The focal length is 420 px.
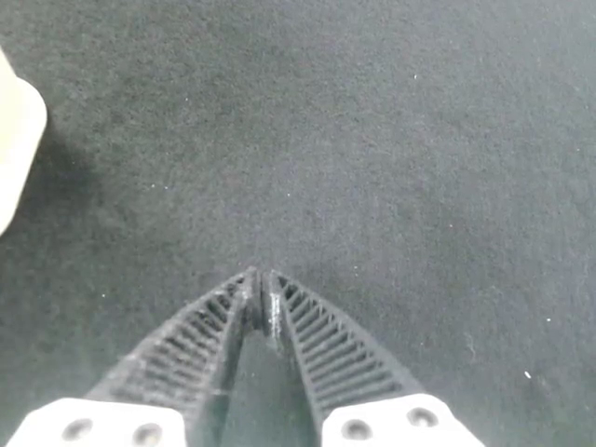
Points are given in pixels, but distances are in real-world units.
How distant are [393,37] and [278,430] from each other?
0.713ft

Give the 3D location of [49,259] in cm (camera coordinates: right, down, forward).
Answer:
(-9.7, 1.3, 15.9)

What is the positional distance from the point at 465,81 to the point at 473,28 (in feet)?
0.150

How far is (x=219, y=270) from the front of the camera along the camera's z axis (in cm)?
17.6

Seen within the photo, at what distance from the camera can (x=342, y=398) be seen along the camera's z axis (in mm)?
86

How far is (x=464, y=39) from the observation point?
26.6cm

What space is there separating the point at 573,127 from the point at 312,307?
0.795ft

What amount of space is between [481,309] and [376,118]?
0.367 ft

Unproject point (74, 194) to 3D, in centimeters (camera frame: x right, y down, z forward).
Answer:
(-9.4, -1.2, 16.9)

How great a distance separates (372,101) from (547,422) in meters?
0.182

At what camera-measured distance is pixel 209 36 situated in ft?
0.698

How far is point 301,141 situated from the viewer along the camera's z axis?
208 mm

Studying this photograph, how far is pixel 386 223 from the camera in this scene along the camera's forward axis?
0.680 feet

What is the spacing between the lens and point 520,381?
202 mm

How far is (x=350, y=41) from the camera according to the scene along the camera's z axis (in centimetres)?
23.9

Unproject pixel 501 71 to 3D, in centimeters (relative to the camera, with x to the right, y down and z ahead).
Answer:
(12.2, -9.7, 26.7)

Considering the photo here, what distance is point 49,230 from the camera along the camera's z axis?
0.162 meters

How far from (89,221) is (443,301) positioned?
0.161 metres

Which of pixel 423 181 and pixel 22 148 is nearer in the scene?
pixel 22 148
